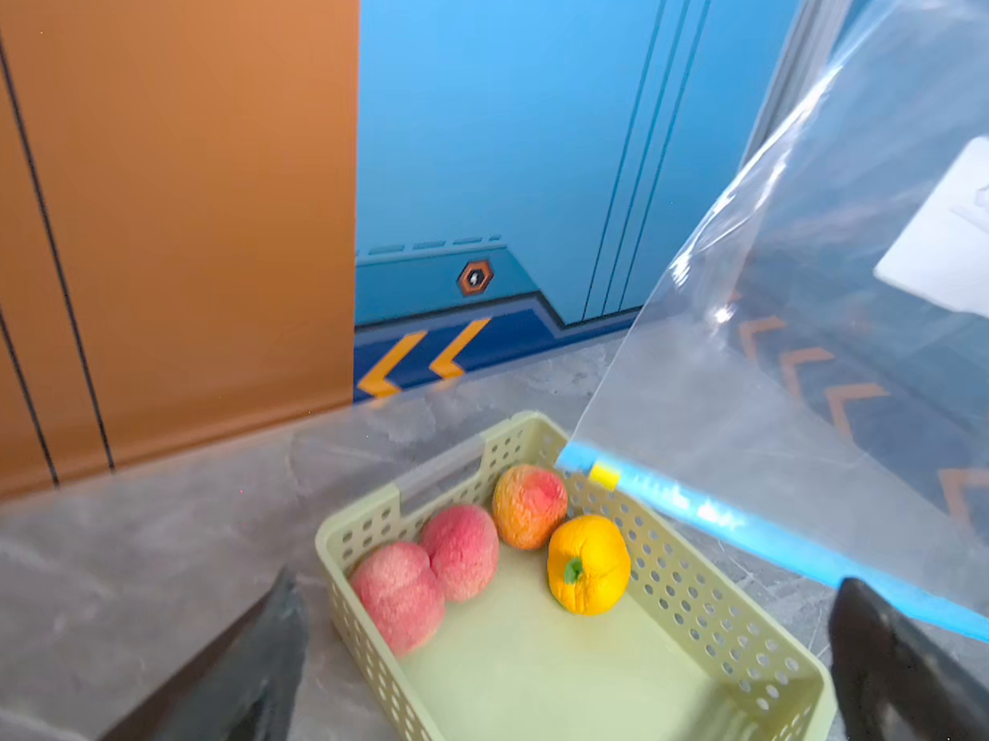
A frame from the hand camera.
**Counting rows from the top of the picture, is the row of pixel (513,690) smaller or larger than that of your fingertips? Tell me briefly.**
The row number is larger for pixel (513,690).

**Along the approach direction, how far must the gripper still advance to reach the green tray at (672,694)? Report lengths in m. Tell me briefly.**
Estimated 0.171 metres.

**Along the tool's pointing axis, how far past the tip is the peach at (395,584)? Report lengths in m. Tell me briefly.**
Roughly 0.177 metres.

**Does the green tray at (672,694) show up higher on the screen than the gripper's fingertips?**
No.

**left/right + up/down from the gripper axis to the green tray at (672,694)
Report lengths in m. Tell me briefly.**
Move the gripper 0.073 metres right and 0.336 metres down.

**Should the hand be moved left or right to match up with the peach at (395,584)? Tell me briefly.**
Left, judging by the image.

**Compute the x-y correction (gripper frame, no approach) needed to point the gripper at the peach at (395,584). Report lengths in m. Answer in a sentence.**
It's 0.118 metres left and 0.228 metres down in the gripper's frame.

